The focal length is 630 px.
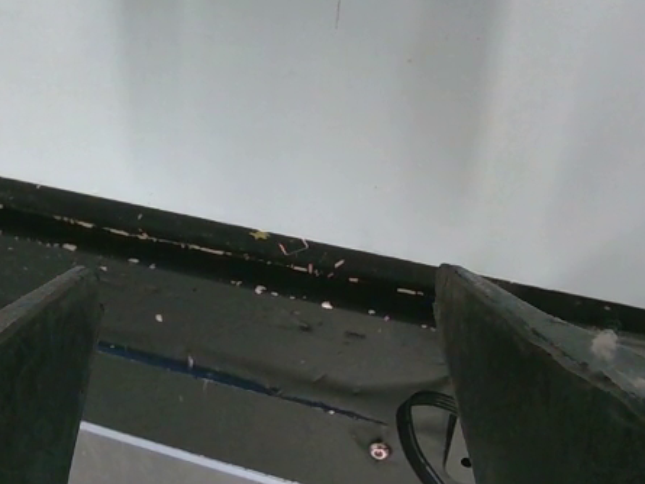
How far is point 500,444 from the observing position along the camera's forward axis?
0.12m

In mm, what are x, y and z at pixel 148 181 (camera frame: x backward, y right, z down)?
(-286, -82, -28)

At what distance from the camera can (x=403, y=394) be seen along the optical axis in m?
0.30

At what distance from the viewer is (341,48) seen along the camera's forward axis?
237 millimetres

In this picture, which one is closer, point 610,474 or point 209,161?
point 610,474

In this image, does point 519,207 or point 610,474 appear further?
point 519,207

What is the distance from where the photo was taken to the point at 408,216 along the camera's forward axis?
264 mm

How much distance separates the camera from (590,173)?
239 millimetres

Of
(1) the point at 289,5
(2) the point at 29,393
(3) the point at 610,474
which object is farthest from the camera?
(1) the point at 289,5

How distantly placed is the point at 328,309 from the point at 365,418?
0.203 ft

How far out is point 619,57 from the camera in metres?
0.22

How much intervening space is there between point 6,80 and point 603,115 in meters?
0.26

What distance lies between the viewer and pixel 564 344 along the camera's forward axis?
99 millimetres

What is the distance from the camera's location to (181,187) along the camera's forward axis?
28.2cm

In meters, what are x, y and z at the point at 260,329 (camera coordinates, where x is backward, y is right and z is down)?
(-0.307, -0.031, 0.043)

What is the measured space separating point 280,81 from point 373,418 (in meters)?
0.17

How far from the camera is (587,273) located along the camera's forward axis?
0.26 metres

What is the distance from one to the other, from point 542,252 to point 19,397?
0.693ft

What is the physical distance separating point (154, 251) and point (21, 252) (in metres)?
0.08

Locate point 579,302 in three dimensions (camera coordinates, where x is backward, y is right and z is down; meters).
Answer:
(-0.270, 0.105, 0.025)

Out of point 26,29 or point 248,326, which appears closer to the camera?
point 26,29

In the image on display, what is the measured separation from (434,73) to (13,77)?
191mm

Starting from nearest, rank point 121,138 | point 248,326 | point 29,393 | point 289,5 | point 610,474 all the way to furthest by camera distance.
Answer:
point 610,474 < point 29,393 < point 289,5 < point 121,138 < point 248,326
